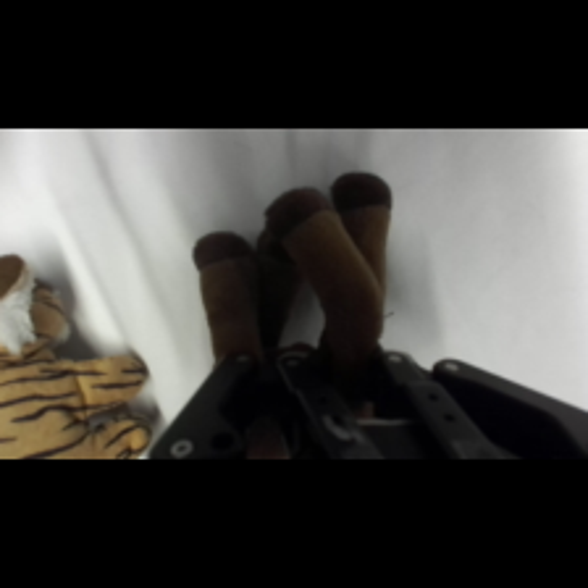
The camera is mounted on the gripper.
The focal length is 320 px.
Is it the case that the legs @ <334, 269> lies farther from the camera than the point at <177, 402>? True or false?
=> False
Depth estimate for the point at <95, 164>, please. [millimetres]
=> The camera sees the point at <95, 164> at a depth of 178 millimetres.
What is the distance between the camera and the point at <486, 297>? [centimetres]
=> From where the picture was taken, the point at <486, 297> is about 20.2 centimetres away.
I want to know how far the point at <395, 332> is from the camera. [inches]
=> Measured from the camera, the point at <395, 332> is 8.2 inches away.
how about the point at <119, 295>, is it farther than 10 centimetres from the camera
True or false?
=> True
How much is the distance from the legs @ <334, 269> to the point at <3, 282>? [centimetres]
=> A straight line from the legs @ <334, 269> to the point at <3, 282> would be 16.0 centimetres long.
